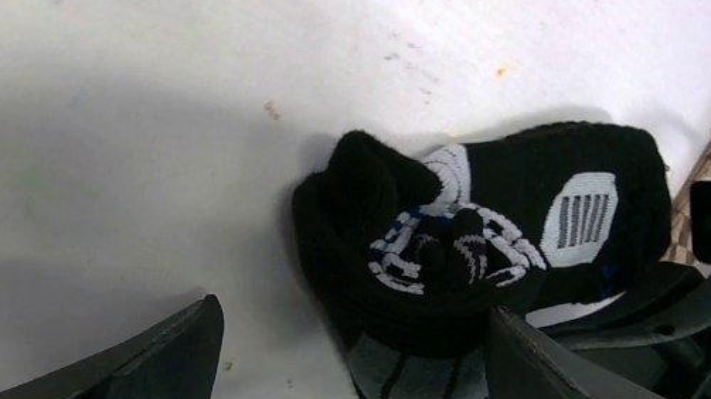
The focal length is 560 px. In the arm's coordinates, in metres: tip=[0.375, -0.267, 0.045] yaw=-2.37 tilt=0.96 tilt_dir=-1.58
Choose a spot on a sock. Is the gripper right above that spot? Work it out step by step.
Sock: at (543, 217)
Where the gripper would land: (308, 298)
Gap right in the image ≈ 0.120 m
Gap up in the image ≈ 0.009 m
Image right, in the arm's axes = (cos(yaw), sin(yaw)) = (cos(-2.37), sin(-2.37)) = (-0.717, -0.697)
Image up, in the arm's axes = (-sin(yaw), cos(yaw)) = (0.697, -0.717)
Move = gap right · image right + gap up · image up = 0.120 · (-0.717, -0.697) + 0.009 · (0.697, -0.717) = (-0.080, -0.090) m
Goal = tip + move = (0.375, -0.267) + (-0.080, -0.090) = (0.295, -0.357) m
Distance to move = √((-0.080)² + (-0.090)²) = 0.120 m
Lined up (within 0.02 m)? 0.120 ≥ 0.02, so no
